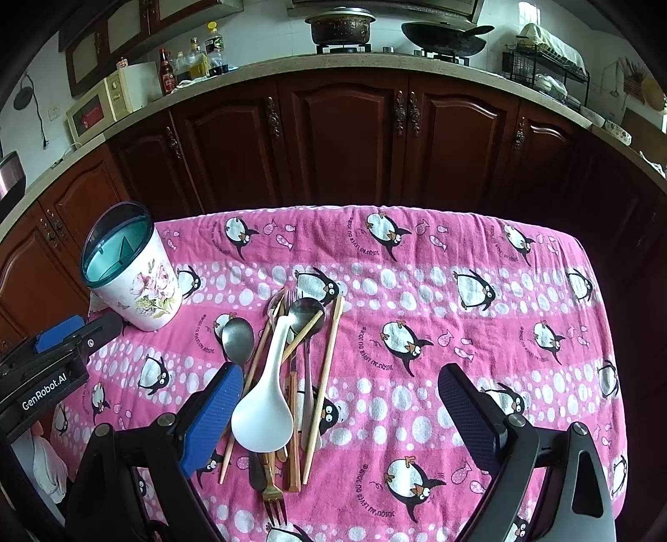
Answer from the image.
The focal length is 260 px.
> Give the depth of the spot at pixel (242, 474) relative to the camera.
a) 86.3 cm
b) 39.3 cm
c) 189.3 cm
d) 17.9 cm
d
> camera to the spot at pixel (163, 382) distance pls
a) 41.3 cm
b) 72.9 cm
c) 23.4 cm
c
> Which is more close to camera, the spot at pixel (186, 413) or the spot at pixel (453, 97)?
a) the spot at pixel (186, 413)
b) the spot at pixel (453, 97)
a
